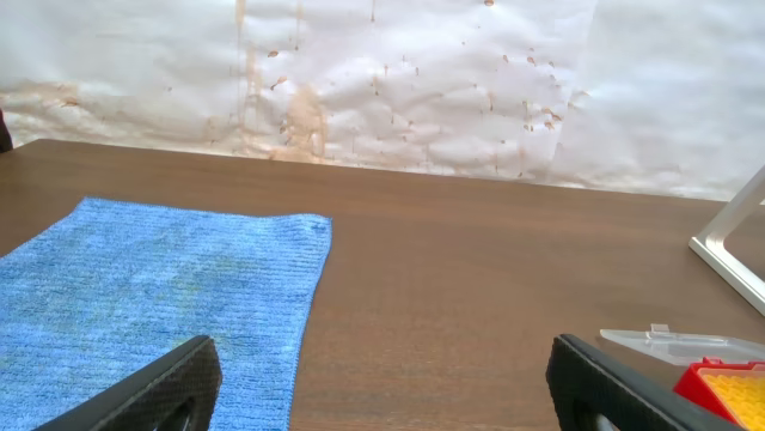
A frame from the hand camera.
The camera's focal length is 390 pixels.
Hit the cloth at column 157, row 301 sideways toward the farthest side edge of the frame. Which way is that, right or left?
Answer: Right.
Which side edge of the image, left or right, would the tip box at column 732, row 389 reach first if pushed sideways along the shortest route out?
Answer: Right.
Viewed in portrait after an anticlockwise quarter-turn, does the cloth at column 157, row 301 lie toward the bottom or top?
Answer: Bottom.
